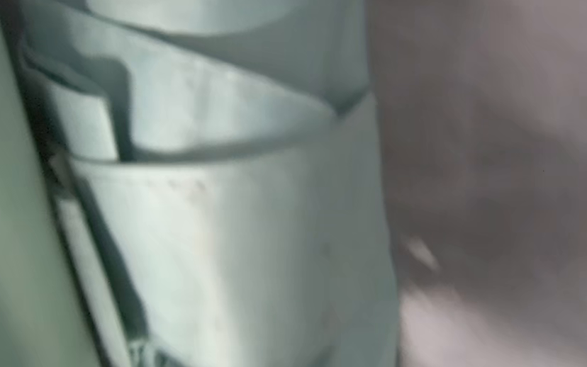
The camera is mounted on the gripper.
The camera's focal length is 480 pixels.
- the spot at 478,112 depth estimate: 95mm
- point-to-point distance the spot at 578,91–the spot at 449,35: 24mm
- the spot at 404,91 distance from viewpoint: 97mm
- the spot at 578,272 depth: 103mm
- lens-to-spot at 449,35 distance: 90mm
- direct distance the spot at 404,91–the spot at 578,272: 49mm
